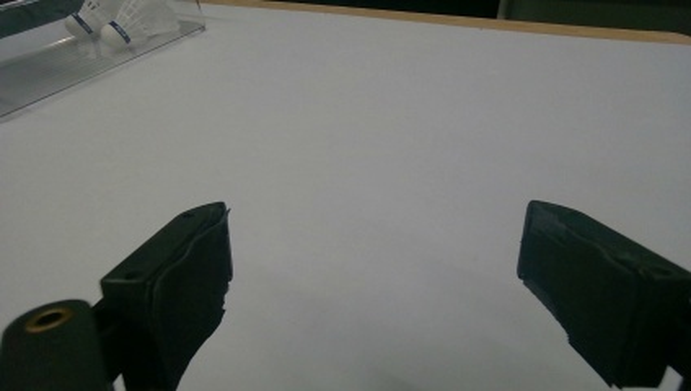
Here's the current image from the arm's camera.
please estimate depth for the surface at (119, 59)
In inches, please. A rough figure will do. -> 15 in
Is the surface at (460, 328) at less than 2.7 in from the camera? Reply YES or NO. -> NO
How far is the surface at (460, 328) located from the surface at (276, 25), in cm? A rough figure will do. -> 42 cm
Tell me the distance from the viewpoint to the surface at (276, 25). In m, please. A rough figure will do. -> 0.44 m
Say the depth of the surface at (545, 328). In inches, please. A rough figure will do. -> 6 in
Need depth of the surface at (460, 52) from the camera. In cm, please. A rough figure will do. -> 34 cm
